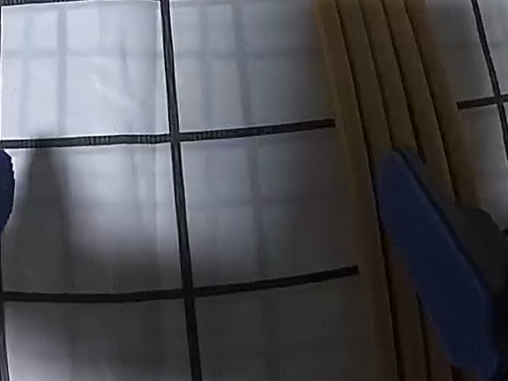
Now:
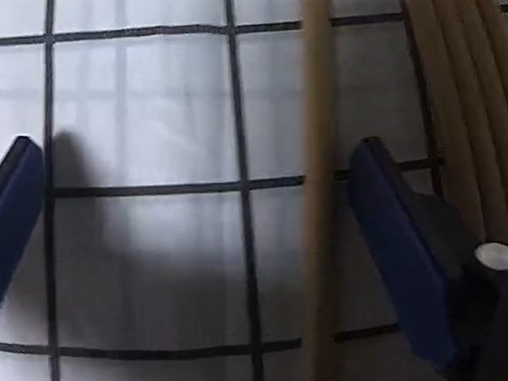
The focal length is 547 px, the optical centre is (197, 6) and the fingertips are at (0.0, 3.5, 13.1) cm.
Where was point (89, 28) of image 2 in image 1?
out of view
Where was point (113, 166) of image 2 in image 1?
[53, 118]
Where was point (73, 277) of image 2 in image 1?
[16, 228]
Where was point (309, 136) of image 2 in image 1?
[237, 93]
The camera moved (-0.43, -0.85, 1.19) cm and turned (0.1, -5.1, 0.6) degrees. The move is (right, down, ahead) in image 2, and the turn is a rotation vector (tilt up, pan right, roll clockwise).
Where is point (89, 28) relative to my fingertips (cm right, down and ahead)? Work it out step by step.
In image 1: out of view, so can't triangulate
Depth by eye ≈ 13.9 cm
Right of the camera = (x - centre x) · depth / focal length = (89 - 197) · 13.9 / 547 = -2.7 cm
Down from the camera = (y - centre y) · depth / focal length = (28 - 6) · 13.9 / 547 = 0.6 cm
From the fingertips = (right, down, depth) - fingertips = (-2.7, 0.6, 13.9) - (0.0, 3.5, 13.1) = (-2.7, -2.9, 0.8) cm
If I closed now, would that point be between the fingertips? no
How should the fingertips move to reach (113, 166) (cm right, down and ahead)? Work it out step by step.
In image 1: (53, 118)
Lens distortion: small
Corrected for the turn = (53, 118) rotated by (-0.1, 5.1, -0.6) degrees = (105, 118)
Disparity in y = 118 - 166 = -48 px
Pixels from centre = 118 - 6 = 112 px
Depth = (focal length · move down - pixels from centre · move ahead) / disparity = (547 · (-0.85) - 112 · 1.19) / (-48) = (-464.95 - 133.28) / (-48) = -598.23 / (-48) = 12.5 cm
Right of the camera ≈ -2.0 cm
Down from the camera ≈ 3.8 cm
From the fingertips = (right, down, depth) - fingertips = (-2.0, 3.8, 12.5) - (0.0, 3.5, 13.1) = (-2.0, 0.3, -0.6) cm
If I closed now, would that point be between the fingertips? yes
